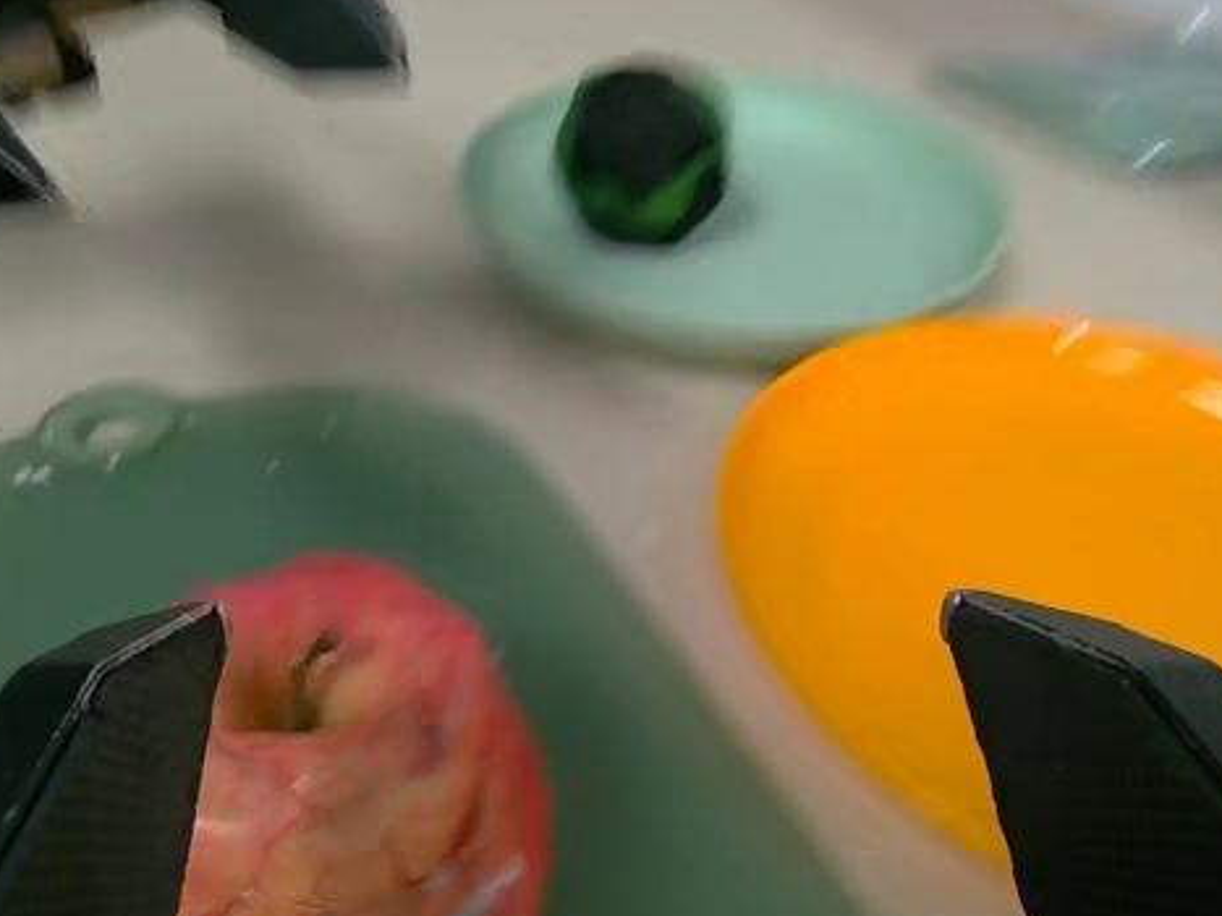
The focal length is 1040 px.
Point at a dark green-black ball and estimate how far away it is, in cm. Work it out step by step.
Location: (642, 137)
Edge pixels: (641, 66), (641, 244)
Size in pixels = 244 − 66 = 178 px
Real size ≈ 5.8 cm
Depth = focal length × real size / size in pixels = 1040 × 5.8 / 178 = 33.9 cm
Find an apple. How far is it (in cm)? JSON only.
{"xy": [367, 864], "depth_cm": 14.0}
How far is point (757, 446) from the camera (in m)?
0.285
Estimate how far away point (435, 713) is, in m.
0.147
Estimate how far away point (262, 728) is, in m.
0.147
